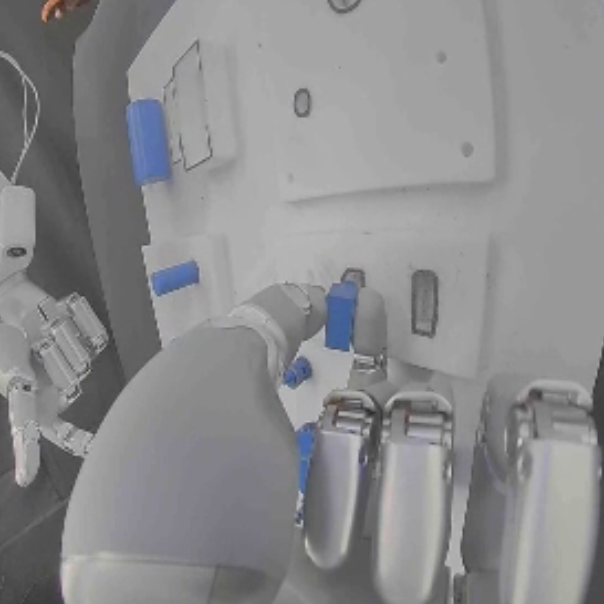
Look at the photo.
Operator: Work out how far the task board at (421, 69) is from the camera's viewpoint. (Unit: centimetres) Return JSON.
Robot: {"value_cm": 10.7}
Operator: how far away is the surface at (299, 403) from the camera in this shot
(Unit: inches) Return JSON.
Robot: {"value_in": 8.7}
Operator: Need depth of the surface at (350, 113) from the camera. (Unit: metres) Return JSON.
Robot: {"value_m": 0.133}
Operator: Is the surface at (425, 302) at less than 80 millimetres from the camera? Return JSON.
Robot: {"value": false}
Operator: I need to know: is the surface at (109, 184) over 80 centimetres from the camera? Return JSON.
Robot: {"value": false}
